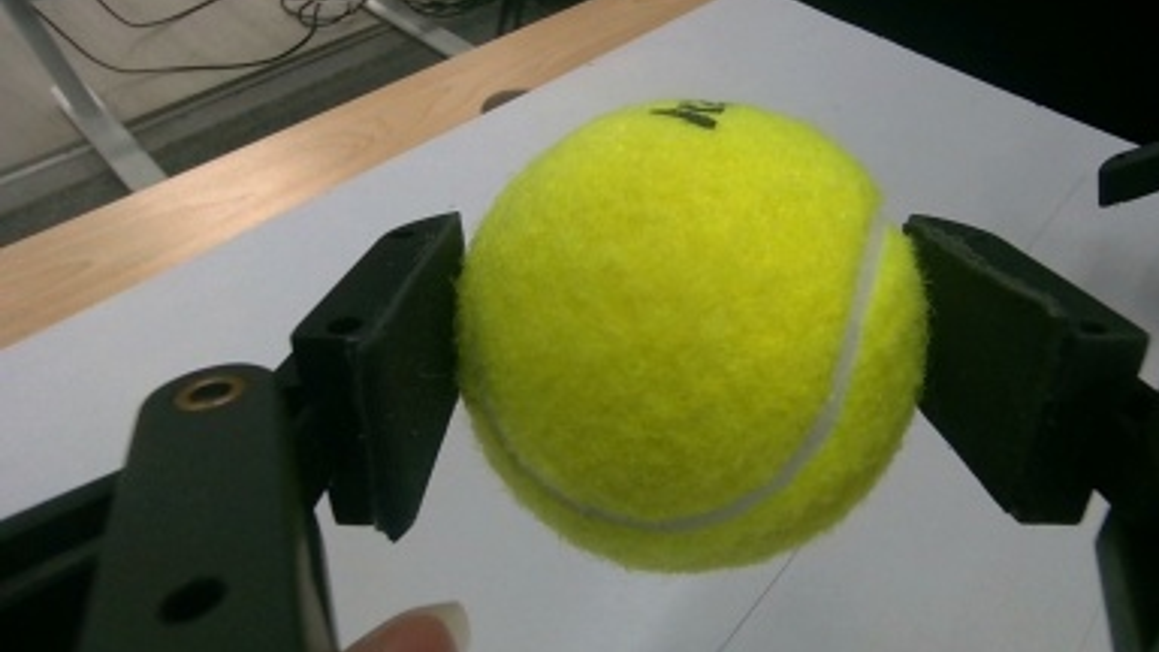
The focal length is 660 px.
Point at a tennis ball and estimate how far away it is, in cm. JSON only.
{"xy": [686, 330], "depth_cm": 5.9}
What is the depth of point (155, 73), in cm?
168.1
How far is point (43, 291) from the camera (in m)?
0.332
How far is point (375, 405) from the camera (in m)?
0.074
